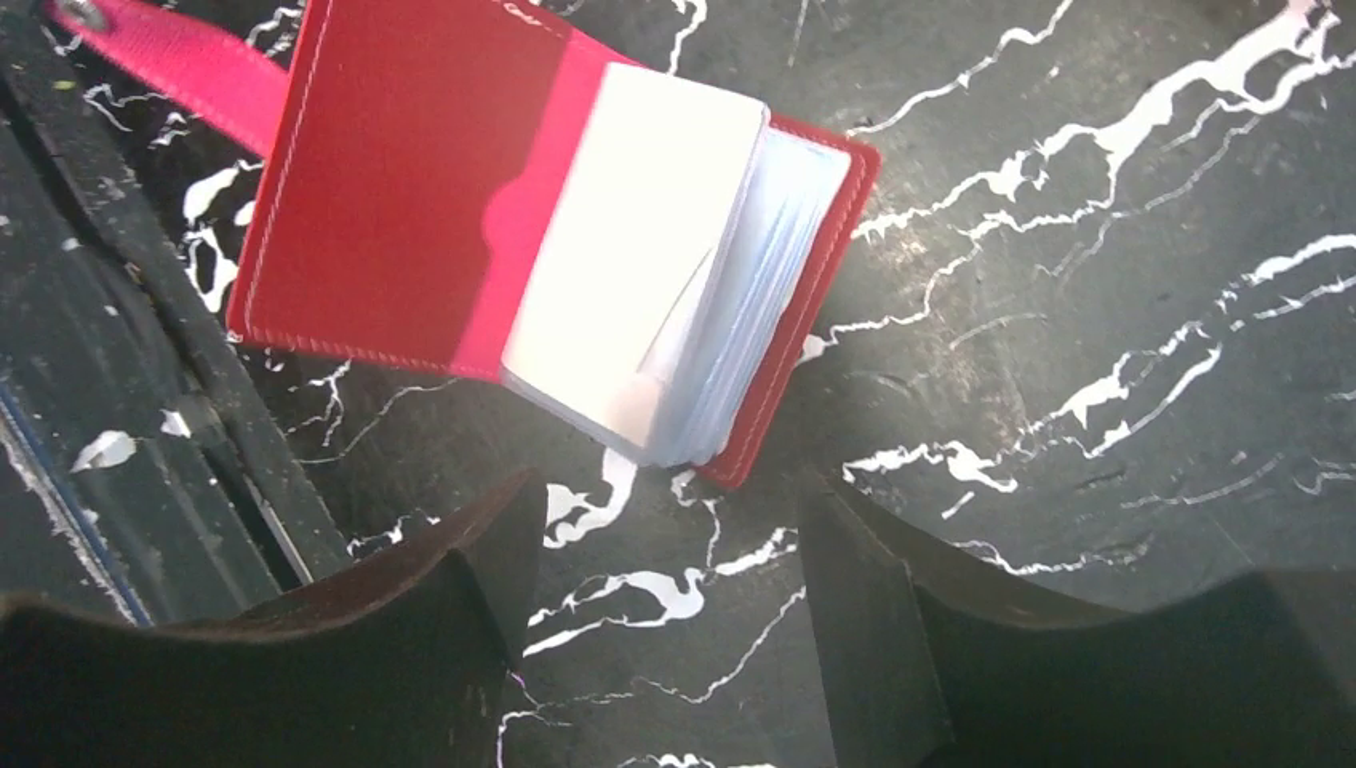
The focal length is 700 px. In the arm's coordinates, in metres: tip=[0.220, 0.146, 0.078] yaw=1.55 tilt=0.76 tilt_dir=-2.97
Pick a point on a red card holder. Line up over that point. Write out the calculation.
Red card holder: at (440, 96)
Going straight down, the gripper lands at: (696, 442)
Offset right in the image ≈ -0.058 m
Offset up in the image ≈ 0.087 m
Image right, in the arm's axes = (cos(yaw), sin(yaw)) = (cos(1.55), sin(1.55)) = (0.021, 1.000)
Image up, in the arm's axes = (-sin(yaw), cos(yaw)) = (-1.000, 0.021)
Move = offset right · image right + offset up · image up = -0.058 · (0.021, 1.000) + 0.087 · (-1.000, 0.021) = (-0.088, -0.056) m
New position = tip + move = (0.220, 0.146) + (-0.088, -0.056) = (0.132, 0.090) m
Length of the move = √((-0.088)² + (-0.056)²) = 0.104 m
Already lined up (within 0.02 m)? 0.104 ≥ 0.02, so no
